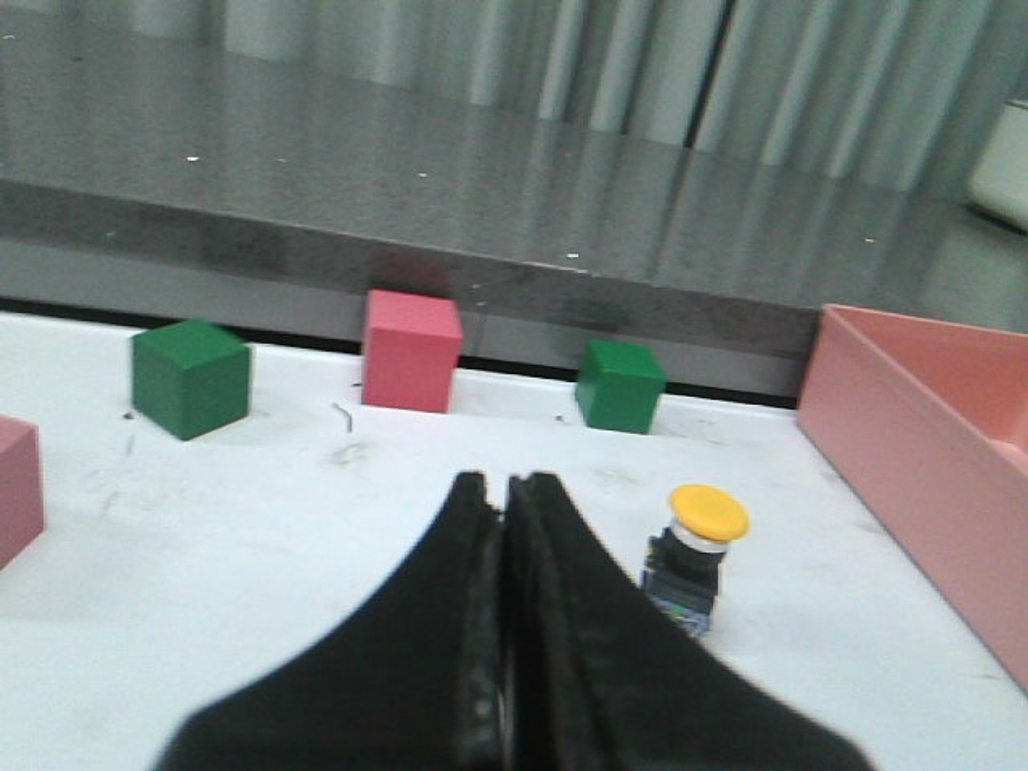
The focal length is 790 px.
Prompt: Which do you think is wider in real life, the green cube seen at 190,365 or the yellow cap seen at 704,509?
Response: The green cube

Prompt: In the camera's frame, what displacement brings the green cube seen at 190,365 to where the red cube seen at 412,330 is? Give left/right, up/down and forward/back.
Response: Right 11.2 cm, up 2.1 cm, forward 7.2 cm

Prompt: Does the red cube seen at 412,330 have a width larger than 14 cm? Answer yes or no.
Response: No

